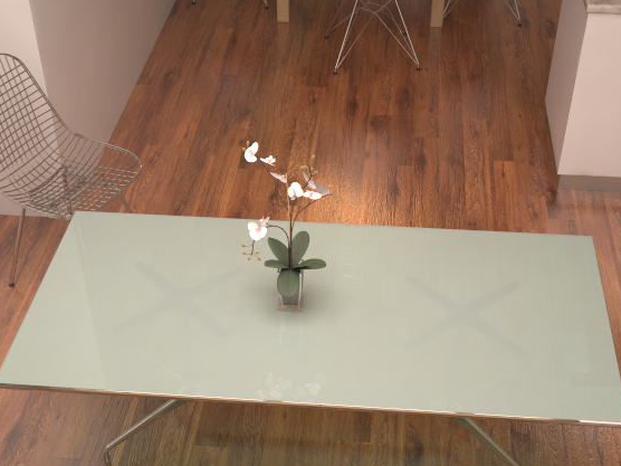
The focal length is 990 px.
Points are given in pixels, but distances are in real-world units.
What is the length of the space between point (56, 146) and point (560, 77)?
240 centimetres

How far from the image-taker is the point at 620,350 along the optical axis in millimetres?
3868

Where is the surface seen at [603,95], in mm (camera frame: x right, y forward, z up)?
(1300, 4542, 596)

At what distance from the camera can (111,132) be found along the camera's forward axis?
5.28 metres

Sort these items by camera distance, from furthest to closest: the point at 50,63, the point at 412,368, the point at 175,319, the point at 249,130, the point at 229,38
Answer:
the point at 229,38
the point at 249,130
the point at 50,63
the point at 175,319
the point at 412,368

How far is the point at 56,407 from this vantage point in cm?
361

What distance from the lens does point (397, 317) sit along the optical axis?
315 cm

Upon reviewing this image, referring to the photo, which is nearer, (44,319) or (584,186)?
(44,319)

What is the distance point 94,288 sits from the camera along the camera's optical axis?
3282mm

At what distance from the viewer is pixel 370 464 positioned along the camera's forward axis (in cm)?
337

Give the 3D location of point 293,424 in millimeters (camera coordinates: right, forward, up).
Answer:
(-63, 3535, -691)

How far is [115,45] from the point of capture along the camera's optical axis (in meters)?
5.34

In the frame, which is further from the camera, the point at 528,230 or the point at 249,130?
the point at 249,130

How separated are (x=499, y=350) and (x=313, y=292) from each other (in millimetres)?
644

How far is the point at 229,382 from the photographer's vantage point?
2.90 metres

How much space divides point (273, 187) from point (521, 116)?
4.84ft

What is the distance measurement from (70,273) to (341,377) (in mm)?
1043

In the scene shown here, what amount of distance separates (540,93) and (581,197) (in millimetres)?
1056

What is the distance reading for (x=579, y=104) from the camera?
4.57 m

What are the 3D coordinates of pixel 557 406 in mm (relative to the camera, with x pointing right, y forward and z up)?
(716, 2817, -497)

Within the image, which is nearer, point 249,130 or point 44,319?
point 44,319

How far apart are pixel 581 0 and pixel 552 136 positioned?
2.36 feet

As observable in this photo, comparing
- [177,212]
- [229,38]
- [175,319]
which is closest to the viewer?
[175,319]
